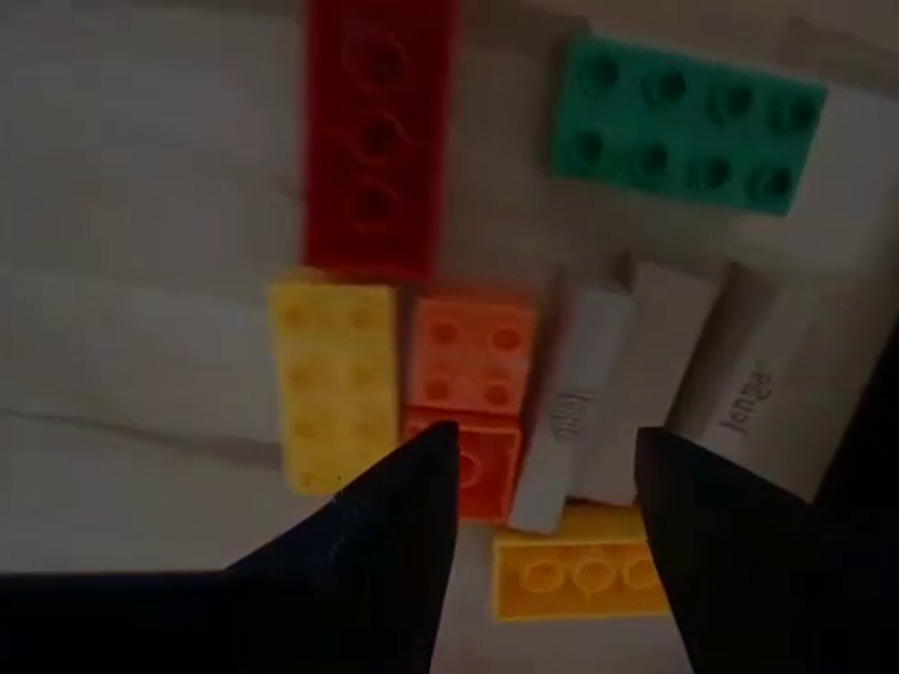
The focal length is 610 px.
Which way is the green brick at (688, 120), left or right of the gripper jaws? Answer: Right.
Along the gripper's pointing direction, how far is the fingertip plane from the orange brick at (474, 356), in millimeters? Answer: Roughly 53 mm.
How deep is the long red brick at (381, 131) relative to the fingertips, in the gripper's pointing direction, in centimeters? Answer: Roughly 5.4 cm.
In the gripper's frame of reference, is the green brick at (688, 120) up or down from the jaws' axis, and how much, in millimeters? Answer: Up: 54 mm.
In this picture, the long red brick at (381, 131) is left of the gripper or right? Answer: Left.
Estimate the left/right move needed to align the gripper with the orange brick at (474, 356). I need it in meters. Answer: Left: 0.017 m.
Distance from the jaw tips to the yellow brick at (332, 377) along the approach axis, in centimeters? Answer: Roughly 5.1 cm.
